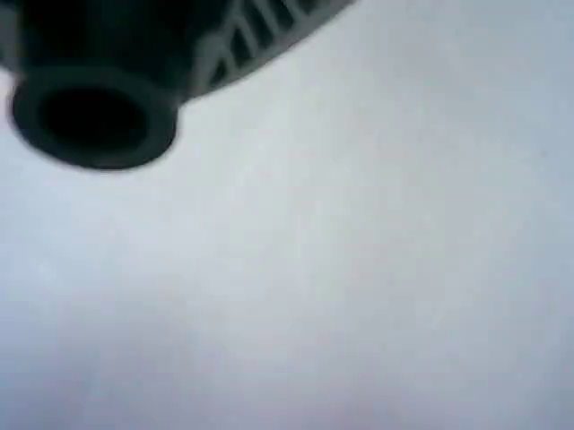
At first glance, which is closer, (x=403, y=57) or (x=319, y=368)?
(x=403, y=57)

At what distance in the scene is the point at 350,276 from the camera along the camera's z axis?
0.20m

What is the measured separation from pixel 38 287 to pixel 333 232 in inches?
6.16

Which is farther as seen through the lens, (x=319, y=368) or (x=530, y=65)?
(x=319, y=368)

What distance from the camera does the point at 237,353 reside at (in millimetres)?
226

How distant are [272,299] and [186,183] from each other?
0.07 meters

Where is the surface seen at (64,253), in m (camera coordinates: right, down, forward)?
(-0.110, 0.023, 0.206)

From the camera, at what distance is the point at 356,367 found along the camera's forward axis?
226 mm

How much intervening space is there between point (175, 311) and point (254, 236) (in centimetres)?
6.2

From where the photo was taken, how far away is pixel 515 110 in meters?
0.17

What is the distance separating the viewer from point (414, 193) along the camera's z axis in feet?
0.61

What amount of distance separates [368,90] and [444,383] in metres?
0.17

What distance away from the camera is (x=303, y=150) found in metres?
0.18

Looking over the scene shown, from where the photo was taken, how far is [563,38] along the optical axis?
15.9cm

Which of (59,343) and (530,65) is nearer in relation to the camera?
(530,65)

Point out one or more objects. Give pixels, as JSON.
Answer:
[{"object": "black sleeve", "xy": [94, 116]}]

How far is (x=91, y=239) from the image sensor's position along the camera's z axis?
20.2 cm

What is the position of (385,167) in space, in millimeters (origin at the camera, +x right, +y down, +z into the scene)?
(46, -18, 182)
